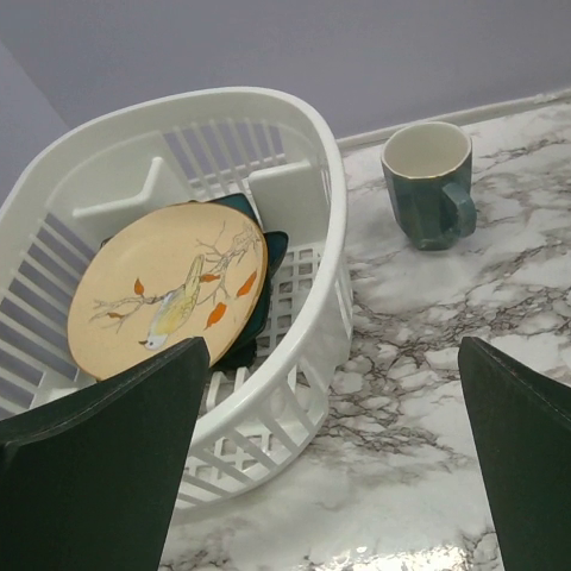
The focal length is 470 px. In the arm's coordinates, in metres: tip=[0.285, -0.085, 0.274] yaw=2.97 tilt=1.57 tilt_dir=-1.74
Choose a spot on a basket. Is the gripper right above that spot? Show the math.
Basket: pixel (209, 143)
Spot straight below the gripper: (409, 534)
Offset right in the image: about -0.179 m
Offset up in the image: about 0.383 m
Image right, in the arm's axes = (cos(yaw), sin(yaw)) = (cos(2.97), sin(2.97)) = (-0.985, 0.171)
Image up, in the arm's axes = (-sin(yaw), cos(yaw)) = (-0.171, -0.985)
Move = offset right * image right + offset up * image up = -0.179 * (-0.985, 0.171) + 0.383 * (-0.171, -0.985) = (0.111, -0.408) m
Target = tip + move = (0.285, -0.085) + (0.111, -0.408) = (0.396, -0.493) m
Length of the move = sqrt(0.111^2 + (-0.408)^2) = 0.423 m
Lined up (within 0.02 m)? 0.423 >= 0.02, so no
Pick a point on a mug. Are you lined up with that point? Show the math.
Mug: pixel (427, 157)
Spot straight below the gripper: (409, 534)
Offset right in the image: about 0.055 m
Offset up in the image: about 0.311 m
Image right, in the arm's axes = (cos(yaw), sin(yaw)) = (cos(2.97), sin(2.97)) = (-0.985, 0.171)
Image up, in the arm's axes = (-sin(yaw), cos(yaw)) = (-0.171, -0.985)
Move = offset right * image right + offset up * image up = 0.055 * (-0.985, 0.171) + 0.311 * (-0.171, -0.985) = (-0.107, -0.297) m
Target = tip + move = (0.285, -0.085) + (-0.107, -0.297) = (0.178, -0.382) m
Length of the move = sqrt((-0.107)^2 + (-0.297)^2) = 0.316 m
Lined up (within 0.02 m)? 0.316 >= 0.02, so no
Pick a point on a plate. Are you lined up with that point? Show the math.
Plate: pixel (179, 276)
Spot straight below the gripper: (409, 534)
Offset right in the image: about -0.200 m
Offset up in the image: about 0.224 m
Image right, in the arm's axes = (cos(yaw), sin(yaw)) = (cos(2.97), sin(2.97)) = (-0.985, 0.171)
Image up, in the arm's axes = (-sin(yaw), cos(yaw)) = (-0.171, -0.985)
Move = offset right * image right + offset up * image up = -0.200 * (-0.985, 0.171) + 0.224 * (-0.171, -0.985) = (0.159, -0.255) m
Target = tip + move = (0.285, -0.085) + (0.159, -0.255) = (0.444, -0.340) m
Length of the move = sqrt(0.159^2 + (-0.255)^2) = 0.301 m
Lined up (within 0.02 m)? 0.301 >= 0.02, so no
